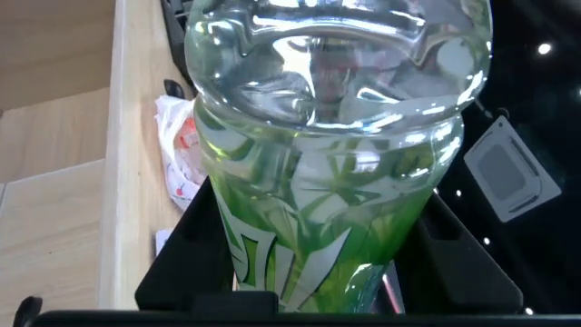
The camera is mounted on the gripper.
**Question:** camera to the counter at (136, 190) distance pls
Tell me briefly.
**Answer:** About 463mm.

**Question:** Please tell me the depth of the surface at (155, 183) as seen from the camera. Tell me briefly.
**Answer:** Maybe 538mm.

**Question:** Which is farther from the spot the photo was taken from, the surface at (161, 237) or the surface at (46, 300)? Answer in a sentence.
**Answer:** The surface at (161, 237) is farther.

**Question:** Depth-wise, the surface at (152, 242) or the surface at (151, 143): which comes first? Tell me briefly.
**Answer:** Looks like the surface at (152, 242).

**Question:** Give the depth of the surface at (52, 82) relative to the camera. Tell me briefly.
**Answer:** Approximately 1094mm.

